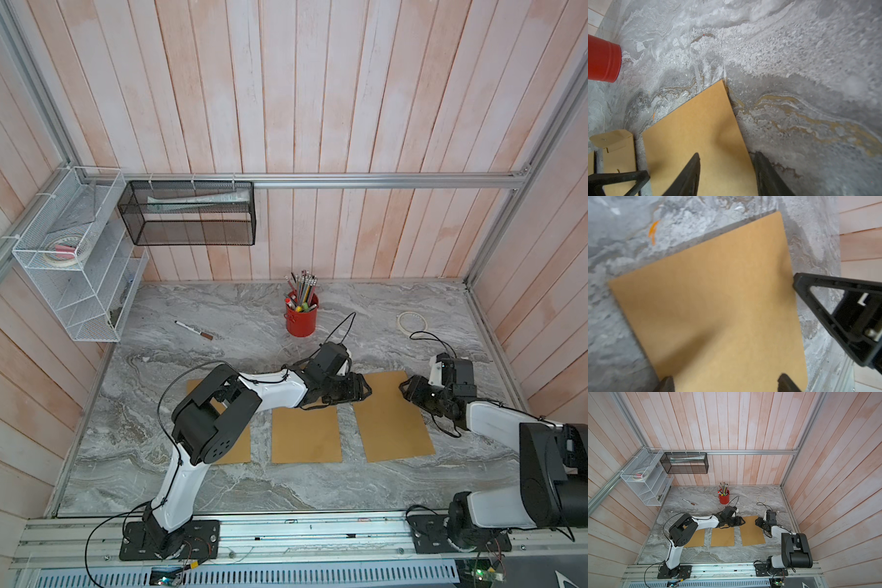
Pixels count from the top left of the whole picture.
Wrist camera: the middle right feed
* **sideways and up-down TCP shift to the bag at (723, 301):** left 0 cm, up 2 cm
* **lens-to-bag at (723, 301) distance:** 13 cm
